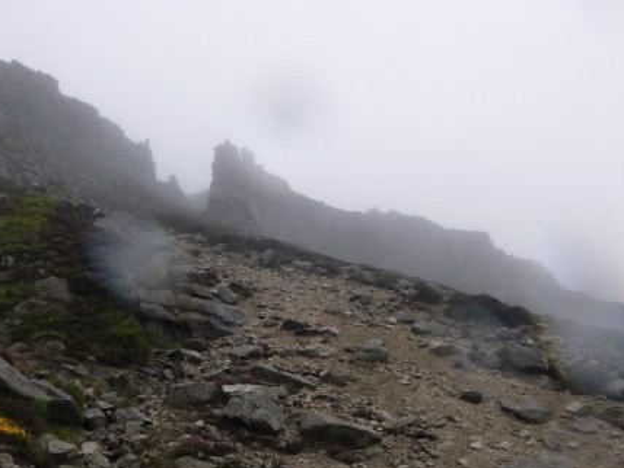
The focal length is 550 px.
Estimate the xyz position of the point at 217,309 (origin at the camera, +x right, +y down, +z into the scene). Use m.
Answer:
(-4.36, 3.53, 25.36)

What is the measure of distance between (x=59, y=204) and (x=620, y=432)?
32962 millimetres

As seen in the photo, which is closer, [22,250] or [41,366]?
[41,366]

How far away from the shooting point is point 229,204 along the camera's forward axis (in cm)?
7787

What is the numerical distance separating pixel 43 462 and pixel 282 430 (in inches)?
269

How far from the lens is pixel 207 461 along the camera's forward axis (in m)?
13.9

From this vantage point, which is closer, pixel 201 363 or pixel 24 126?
pixel 201 363

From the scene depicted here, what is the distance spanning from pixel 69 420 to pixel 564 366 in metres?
19.7

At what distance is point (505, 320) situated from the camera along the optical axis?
29270 mm

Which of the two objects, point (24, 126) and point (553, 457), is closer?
point (553, 457)

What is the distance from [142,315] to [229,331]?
379cm

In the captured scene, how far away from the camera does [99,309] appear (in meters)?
22.3

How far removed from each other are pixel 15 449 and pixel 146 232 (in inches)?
1215

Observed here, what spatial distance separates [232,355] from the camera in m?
21.4

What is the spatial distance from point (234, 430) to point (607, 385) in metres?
15.5

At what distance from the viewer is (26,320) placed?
2022 centimetres

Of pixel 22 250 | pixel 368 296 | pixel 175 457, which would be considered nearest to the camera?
pixel 175 457

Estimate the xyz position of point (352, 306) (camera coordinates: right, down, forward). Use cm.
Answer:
(216, 399, 2994)

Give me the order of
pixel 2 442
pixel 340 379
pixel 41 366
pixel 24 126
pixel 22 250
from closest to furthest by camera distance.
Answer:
pixel 2 442, pixel 41 366, pixel 340 379, pixel 22 250, pixel 24 126

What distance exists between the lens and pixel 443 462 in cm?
1528

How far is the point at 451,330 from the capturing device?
92.0ft

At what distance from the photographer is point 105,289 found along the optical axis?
78.0ft

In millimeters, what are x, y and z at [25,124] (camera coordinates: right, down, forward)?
(-35757, -13545, 69188)
